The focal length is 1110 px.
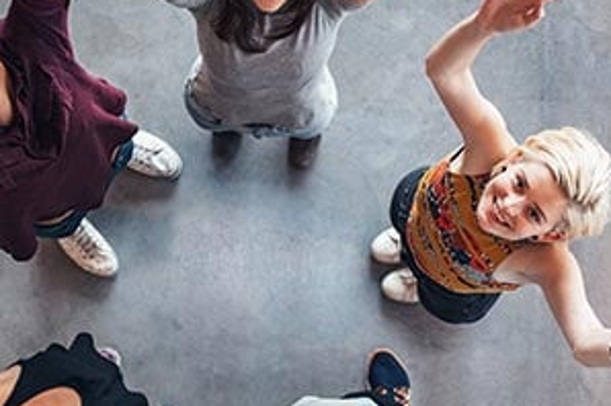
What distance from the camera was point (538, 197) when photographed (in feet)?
9.28

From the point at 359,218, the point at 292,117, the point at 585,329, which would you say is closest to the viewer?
the point at 585,329

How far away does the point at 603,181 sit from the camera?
2890 millimetres

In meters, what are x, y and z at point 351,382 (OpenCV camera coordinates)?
(0.17, 0.67, 4.13)

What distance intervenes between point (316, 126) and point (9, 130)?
124cm

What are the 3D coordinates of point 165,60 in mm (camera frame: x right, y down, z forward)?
(-551, -557, 4343)

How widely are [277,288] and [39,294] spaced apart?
903 millimetres

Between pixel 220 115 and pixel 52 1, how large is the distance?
95 cm

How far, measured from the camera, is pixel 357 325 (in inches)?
165

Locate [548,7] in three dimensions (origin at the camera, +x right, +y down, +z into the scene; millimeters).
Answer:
(947, -763, 4448)

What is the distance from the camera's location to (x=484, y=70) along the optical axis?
14.3 feet

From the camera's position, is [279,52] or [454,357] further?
[454,357]

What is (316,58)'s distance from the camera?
3.29 m

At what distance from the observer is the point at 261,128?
3.77 m

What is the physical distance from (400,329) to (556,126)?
1.00 meters

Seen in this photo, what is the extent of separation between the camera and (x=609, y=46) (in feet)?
14.6

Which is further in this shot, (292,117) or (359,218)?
(359,218)

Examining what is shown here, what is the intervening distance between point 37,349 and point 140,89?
1.08 meters

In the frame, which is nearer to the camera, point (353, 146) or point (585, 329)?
point (585, 329)

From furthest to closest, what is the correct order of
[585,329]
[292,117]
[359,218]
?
[359,218], [292,117], [585,329]

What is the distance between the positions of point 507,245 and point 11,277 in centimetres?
199

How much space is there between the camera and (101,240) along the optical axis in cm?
399

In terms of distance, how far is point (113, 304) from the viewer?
4139mm
